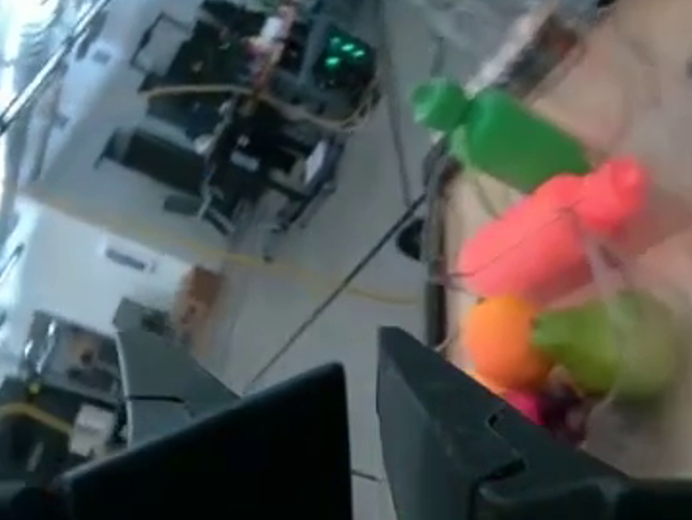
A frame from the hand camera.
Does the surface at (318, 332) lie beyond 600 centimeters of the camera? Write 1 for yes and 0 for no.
0

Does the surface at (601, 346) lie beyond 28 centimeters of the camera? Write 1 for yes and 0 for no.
1

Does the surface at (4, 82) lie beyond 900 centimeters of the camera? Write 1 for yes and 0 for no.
0

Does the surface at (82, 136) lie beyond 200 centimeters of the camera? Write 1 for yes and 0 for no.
1

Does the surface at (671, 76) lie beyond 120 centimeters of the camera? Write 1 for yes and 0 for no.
0

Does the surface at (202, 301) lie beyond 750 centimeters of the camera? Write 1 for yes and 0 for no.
0

